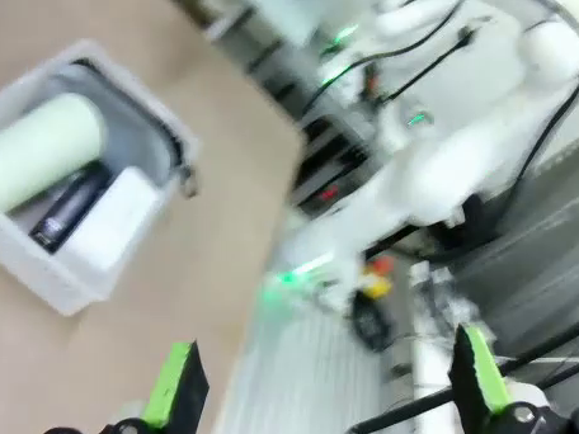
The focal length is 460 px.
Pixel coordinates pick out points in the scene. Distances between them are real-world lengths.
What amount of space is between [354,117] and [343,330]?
1079 millimetres

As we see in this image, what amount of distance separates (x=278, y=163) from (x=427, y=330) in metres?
0.558

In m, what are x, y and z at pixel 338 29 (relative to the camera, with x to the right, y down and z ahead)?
(0.252, -0.968, 2.239)

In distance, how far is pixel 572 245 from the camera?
2957 millimetres

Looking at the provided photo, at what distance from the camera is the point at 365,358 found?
1.015 meters

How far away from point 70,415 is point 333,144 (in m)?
2.013

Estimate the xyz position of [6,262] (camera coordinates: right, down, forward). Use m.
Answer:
(-0.267, 0.044, 0.377)

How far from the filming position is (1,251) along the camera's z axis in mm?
369

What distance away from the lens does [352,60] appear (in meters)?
1.777

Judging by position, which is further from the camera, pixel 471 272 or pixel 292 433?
pixel 471 272

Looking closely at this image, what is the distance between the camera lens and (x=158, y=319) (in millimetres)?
497

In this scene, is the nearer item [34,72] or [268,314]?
[34,72]

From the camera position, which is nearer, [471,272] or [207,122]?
[207,122]

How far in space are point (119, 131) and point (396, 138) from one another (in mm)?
1631

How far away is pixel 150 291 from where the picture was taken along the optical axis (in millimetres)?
508

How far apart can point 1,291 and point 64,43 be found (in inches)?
15.73

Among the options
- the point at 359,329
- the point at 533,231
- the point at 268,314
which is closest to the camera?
the point at 268,314

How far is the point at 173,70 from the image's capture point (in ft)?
2.541

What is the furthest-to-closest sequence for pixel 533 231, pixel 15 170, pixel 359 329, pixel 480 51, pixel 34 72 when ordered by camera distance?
pixel 533 231 → pixel 480 51 → pixel 359 329 → pixel 34 72 → pixel 15 170

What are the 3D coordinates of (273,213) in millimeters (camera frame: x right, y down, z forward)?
(-27, -5, 779)

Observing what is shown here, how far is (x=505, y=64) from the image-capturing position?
9.266 feet

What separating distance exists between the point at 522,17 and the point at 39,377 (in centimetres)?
83.0

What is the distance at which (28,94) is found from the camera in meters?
0.449
